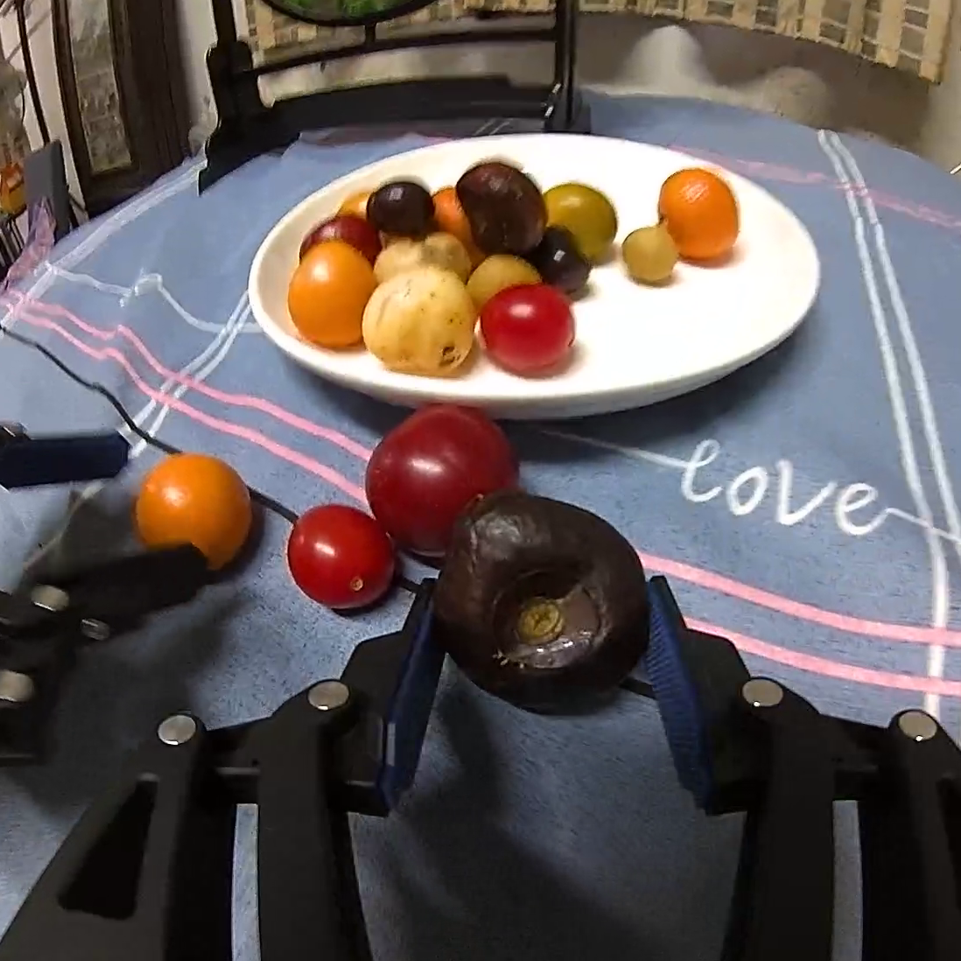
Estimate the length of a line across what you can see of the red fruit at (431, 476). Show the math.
Real span ≈ 4.0 cm
Endpoints: (380, 525), (491, 422)
Span in pixels = √((491 − 380)² + (525 − 422)²) = 151 px
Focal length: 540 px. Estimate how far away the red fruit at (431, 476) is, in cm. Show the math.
Depth = focal length × real span ÷ span in pixels = 540 × 4.0 ÷ 151 = 14.3 cm
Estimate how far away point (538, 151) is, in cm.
30.4
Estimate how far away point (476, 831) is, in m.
0.10
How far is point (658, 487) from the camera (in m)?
0.16
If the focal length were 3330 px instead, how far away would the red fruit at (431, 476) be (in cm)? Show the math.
Depth = focal length × real span ÷ span in pixels = 3330 × 4.0 ÷ 151 = 88.2 cm
